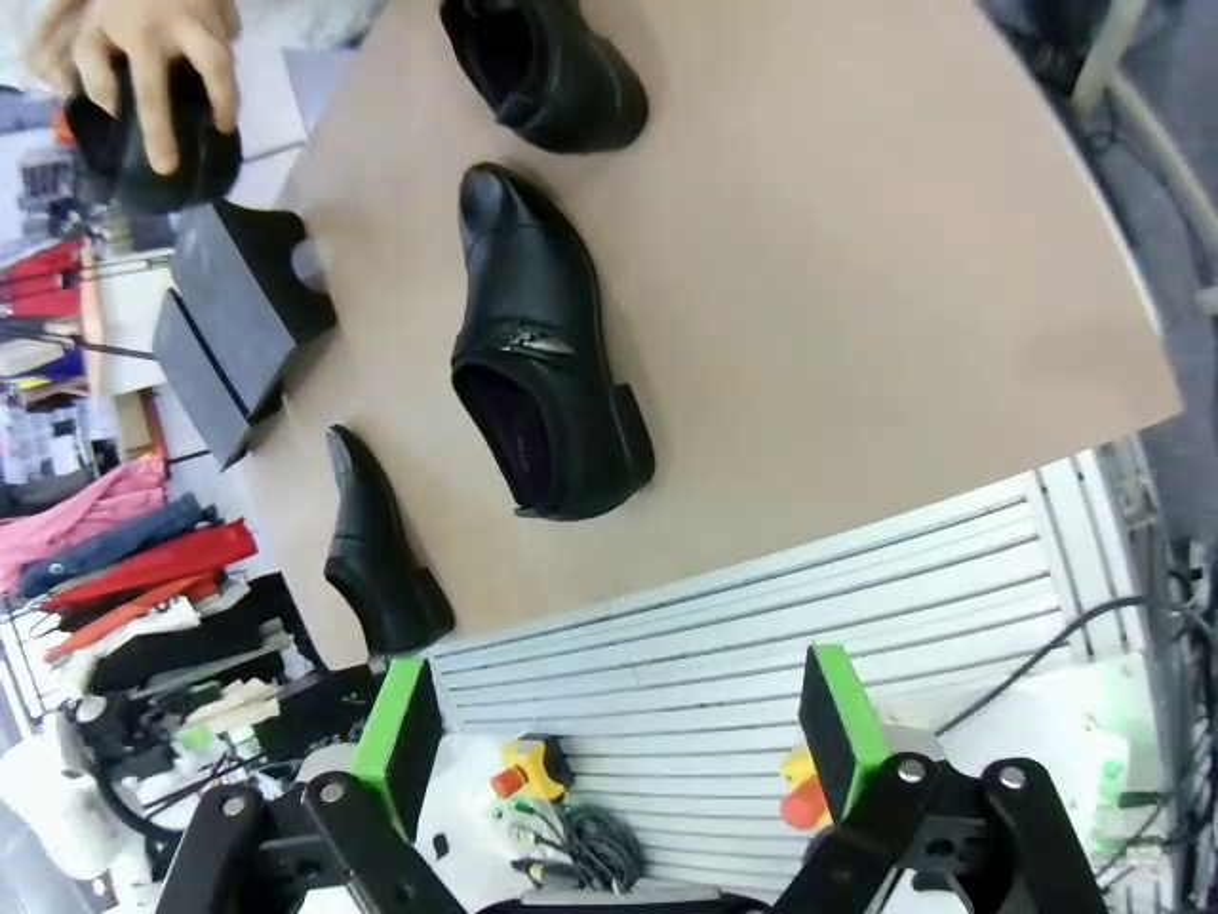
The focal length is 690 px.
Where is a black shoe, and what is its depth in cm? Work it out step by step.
Location: (564, 429)
Edges: (454, 367), (600, 319)
Span in pixels = sqrt((600 - 454)^2 + (367 - 319)^2) = 154 px
True span: about 10.3 cm
Depth = focal length * true span / span in pixels = 690 * 10.3 / 154 = 46.1 cm
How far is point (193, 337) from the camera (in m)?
0.832
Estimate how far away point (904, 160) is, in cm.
30.8
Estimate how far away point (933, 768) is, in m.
0.095
